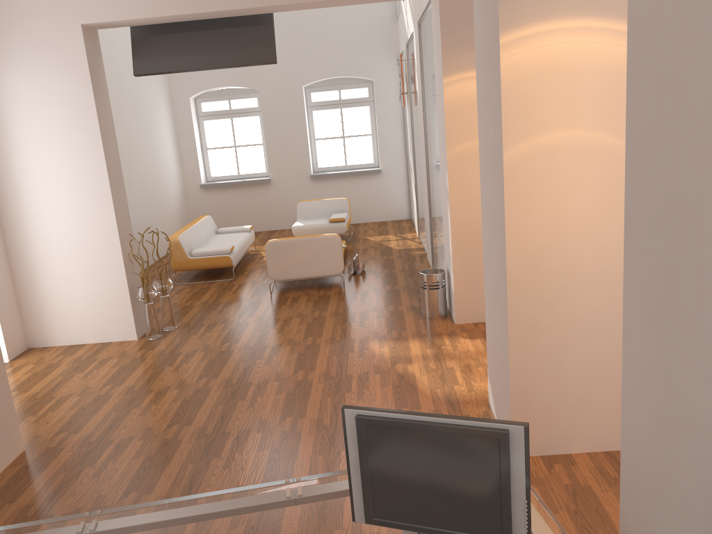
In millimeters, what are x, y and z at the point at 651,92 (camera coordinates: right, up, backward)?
(699, 413, -1461)

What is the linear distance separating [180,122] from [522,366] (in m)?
9.67

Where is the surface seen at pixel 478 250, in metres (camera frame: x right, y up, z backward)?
(1.12, 0.15, -5.66)

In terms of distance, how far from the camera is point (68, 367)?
5600 millimetres

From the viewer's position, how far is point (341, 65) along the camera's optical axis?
36.8 ft

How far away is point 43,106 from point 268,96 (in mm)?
6062

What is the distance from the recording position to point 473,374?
470 cm

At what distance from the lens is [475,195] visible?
5540 millimetres

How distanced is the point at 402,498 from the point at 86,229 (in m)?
5.09

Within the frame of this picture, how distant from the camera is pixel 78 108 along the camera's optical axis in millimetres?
5665

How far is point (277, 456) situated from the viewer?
378cm

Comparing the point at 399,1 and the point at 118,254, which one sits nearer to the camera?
the point at 118,254

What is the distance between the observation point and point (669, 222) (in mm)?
1422

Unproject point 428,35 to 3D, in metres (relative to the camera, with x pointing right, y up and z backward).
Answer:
(0.75, 2.37, -6.33)

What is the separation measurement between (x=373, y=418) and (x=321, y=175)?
10.1 m

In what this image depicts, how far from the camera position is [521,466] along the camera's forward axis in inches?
63.5

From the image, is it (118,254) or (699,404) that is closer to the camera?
(699,404)

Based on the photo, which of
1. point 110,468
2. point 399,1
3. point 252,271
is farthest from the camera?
point 399,1

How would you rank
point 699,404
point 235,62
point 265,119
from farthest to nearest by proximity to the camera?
point 265,119, point 235,62, point 699,404

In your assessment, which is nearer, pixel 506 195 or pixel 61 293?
pixel 506 195

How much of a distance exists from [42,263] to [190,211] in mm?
5964

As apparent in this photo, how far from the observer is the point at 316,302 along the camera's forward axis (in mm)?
6944

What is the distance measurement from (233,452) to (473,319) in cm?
278
